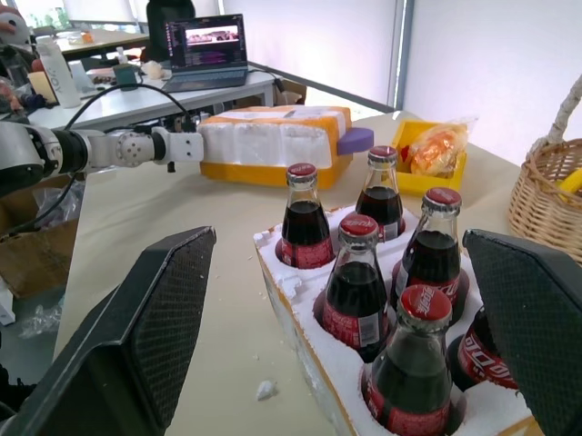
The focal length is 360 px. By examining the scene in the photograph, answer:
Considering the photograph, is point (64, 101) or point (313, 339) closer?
point (313, 339)

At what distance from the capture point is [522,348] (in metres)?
0.075

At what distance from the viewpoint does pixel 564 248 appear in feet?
1.358

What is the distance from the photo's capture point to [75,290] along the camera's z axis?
0.479 m

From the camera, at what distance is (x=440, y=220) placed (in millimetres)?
273

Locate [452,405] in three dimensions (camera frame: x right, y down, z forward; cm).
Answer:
(10.7, 12.2, 23.0)

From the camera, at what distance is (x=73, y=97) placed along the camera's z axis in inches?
52.78

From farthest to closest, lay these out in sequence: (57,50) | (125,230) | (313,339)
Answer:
(57,50) → (125,230) → (313,339)

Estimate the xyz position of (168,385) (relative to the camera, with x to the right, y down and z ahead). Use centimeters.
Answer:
(-2.3, 3.3, 6.9)

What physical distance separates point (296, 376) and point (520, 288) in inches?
12.53

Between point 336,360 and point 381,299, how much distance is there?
0.055m

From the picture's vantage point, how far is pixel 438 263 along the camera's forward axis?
0.919 ft

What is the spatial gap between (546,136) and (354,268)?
1.514 ft

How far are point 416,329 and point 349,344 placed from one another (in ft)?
0.336

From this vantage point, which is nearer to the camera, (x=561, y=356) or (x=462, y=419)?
(x=561, y=356)

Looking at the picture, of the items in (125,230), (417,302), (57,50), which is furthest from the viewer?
(57,50)

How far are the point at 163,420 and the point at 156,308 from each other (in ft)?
0.069

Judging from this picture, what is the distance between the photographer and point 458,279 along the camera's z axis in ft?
0.978

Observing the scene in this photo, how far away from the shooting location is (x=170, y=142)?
0.603 metres

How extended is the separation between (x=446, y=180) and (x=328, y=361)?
0.422 metres

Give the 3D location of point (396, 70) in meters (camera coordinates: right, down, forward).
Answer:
(0.349, -0.471, 1.147)

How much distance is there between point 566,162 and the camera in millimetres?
515

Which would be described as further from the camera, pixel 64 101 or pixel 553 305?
pixel 64 101
